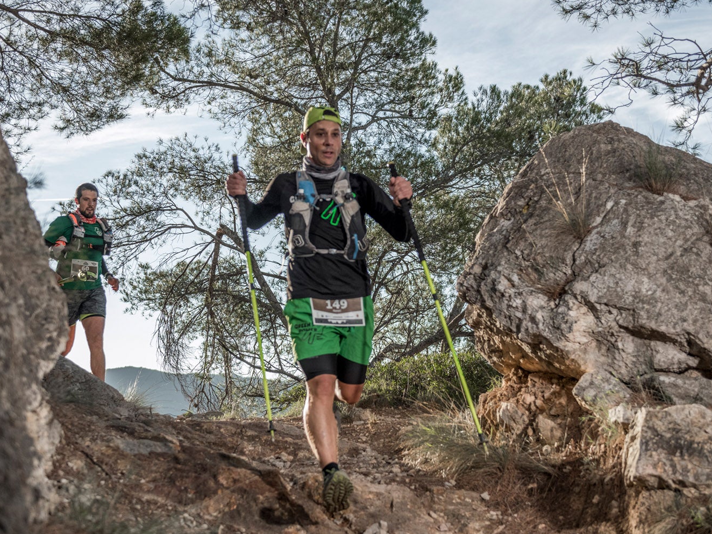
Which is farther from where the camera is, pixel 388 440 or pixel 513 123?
pixel 513 123

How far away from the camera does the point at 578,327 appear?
5.64 meters

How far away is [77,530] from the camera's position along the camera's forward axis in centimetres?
296

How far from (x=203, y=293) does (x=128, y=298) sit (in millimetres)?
1114

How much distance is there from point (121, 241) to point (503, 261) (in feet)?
21.1

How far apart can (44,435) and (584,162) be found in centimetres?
494

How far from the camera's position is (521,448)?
591 cm

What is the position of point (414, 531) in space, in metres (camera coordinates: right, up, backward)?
(0.38, -1.73, -4.77)

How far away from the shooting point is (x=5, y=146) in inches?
150

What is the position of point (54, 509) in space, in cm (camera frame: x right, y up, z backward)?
(-137, -110, -325)

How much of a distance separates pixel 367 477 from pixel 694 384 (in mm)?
2530

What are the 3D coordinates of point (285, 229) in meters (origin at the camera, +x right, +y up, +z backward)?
(-0.48, 0.25, -4.90)

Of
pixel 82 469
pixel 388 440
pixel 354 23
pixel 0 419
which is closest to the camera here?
pixel 0 419

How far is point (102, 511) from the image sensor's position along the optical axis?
3467 millimetres

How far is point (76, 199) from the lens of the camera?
7.61 m

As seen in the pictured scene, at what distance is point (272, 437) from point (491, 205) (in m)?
6.54

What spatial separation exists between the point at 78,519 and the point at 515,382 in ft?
13.9

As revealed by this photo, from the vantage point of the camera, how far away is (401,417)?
27.2ft

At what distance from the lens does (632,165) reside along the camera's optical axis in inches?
256

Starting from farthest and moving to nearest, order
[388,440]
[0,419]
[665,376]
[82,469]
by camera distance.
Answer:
1. [388,440]
2. [665,376]
3. [82,469]
4. [0,419]

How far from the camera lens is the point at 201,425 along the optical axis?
6.52m

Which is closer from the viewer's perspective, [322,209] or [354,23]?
[322,209]

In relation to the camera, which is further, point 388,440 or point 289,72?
point 289,72
